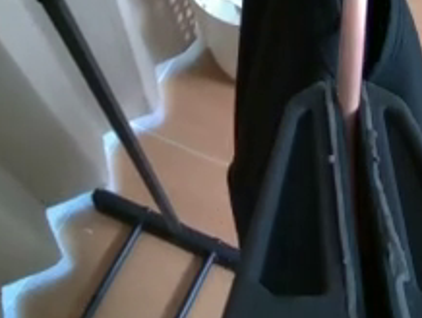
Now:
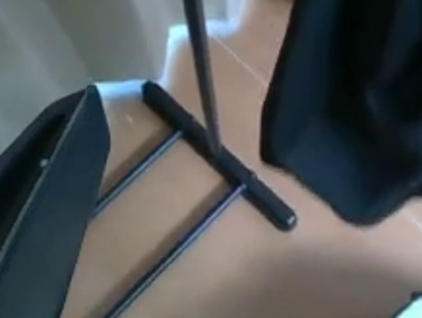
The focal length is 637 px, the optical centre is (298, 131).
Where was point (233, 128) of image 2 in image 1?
[189, 206]
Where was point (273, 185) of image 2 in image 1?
hidden
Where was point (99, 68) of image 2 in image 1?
[47, 192]
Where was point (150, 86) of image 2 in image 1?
[99, 194]
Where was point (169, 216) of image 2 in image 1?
[153, 306]
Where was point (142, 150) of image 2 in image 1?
[109, 254]
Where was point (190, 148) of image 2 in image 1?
[154, 237]
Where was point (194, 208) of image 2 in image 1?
[175, 290]
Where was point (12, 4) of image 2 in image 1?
out of view
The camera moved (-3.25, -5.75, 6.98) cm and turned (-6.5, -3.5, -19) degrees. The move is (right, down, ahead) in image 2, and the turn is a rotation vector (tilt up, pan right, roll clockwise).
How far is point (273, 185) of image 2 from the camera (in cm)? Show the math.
In image 1: hidden, so can't triangulate
Estimated depth ≈ 123.3 cm
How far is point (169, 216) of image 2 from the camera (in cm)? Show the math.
In image 1: (153, 306)
Lens distortion: small
With the camera's turn undone = (153, 306) rotated by (6.5, 3.5, 19) degrees = (160, 182)
Disparity in y = 182 − 216 = -34 px
Pixels from centre = 182 − 131 = 51 px
Depth = (focal length × move down − pixels from centre × move ahead) / disparity = (637 × (-5.75) − 51 × 6.98) / (-34) = (-3662.75 − 355.98) / (-34) = -4018.73 / (-34) = 118.2 cm
